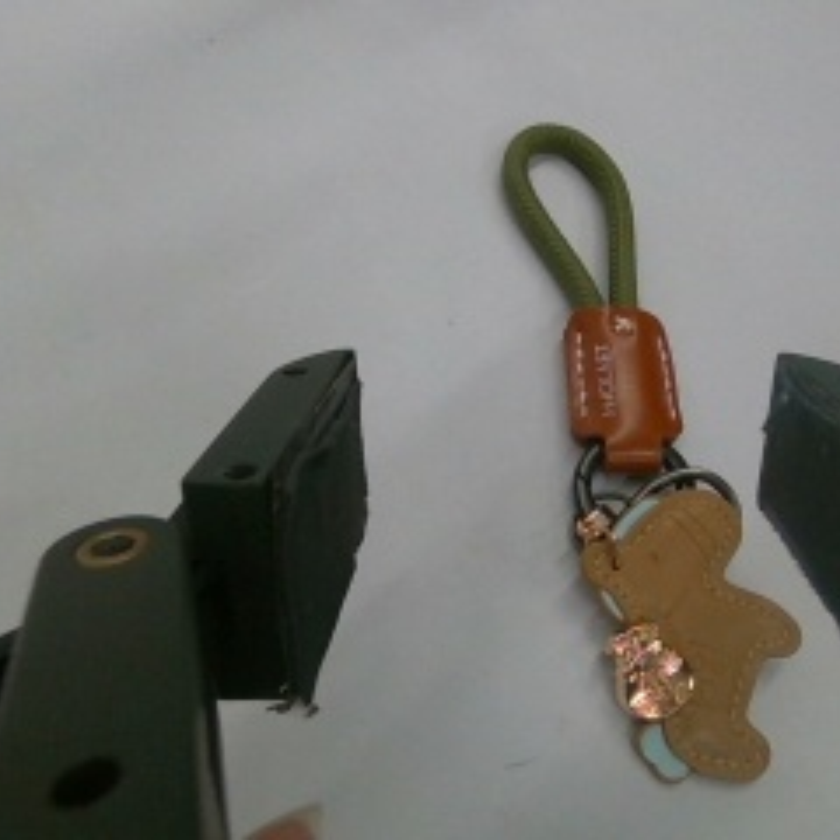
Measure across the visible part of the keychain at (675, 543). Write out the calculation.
Actual span: about 16.7 cm
Endpoints: (562, 127), (739, 779)
Span in pixels = sqrt((739 - 562)^2 + (779 - 127)^2) = 676 px
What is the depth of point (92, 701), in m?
0.055
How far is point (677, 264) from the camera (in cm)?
20.6
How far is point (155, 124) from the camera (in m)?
0.188
